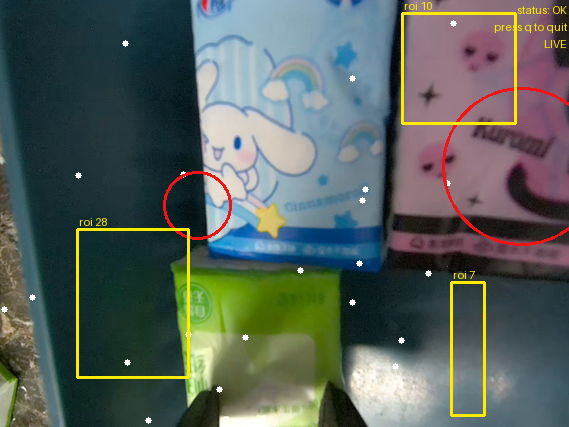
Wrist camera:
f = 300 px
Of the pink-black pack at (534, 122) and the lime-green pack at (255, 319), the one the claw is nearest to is the lime-green pack.
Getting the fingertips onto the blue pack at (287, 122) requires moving 4 millimetres to the right, 78 millimetres up and 16 millimetres forward.
